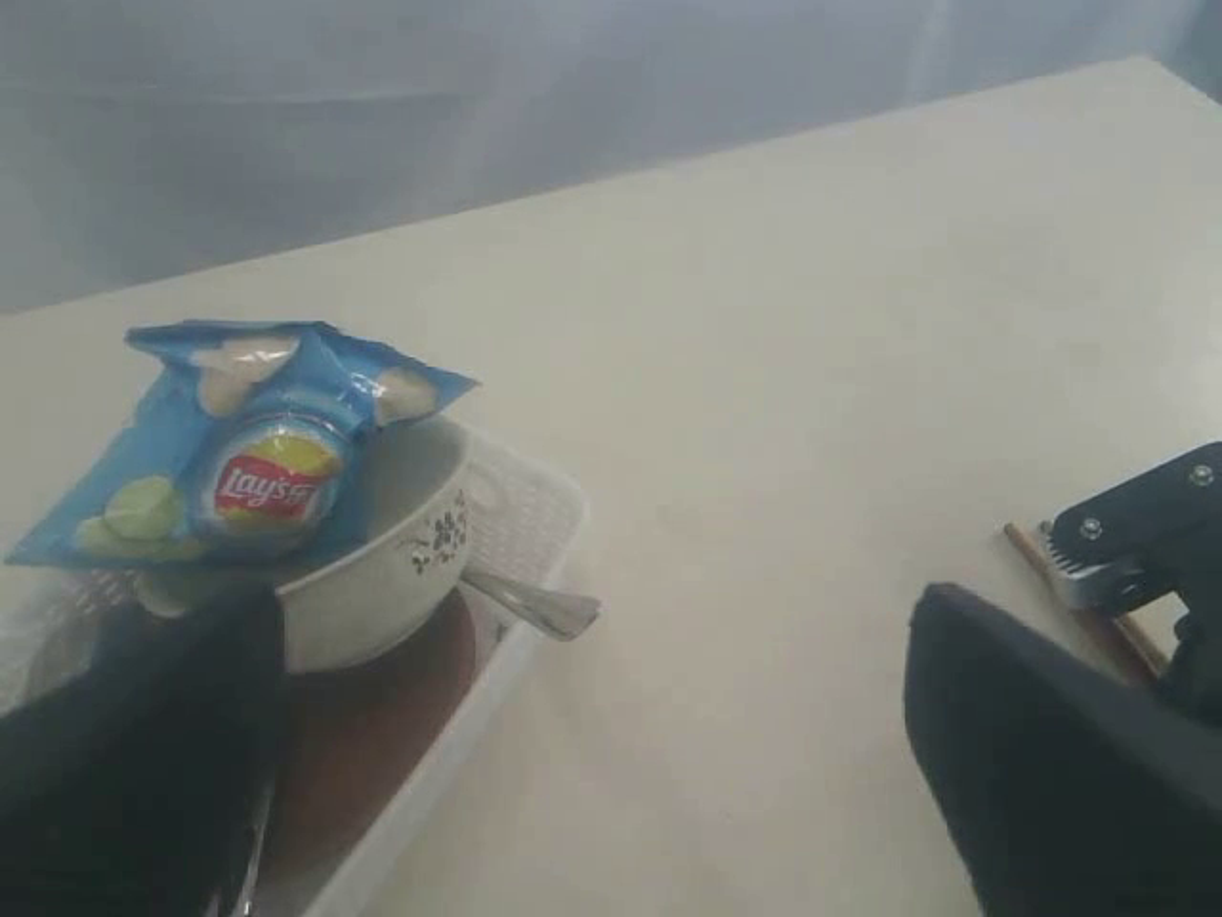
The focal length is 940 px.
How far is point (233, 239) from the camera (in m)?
0.710
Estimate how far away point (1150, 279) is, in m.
0.650
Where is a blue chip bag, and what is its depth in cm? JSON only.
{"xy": [235, 463], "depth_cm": 32.0}
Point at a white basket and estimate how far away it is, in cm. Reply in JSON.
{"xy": [527, 511], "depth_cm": 47.7}
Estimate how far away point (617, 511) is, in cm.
48.4
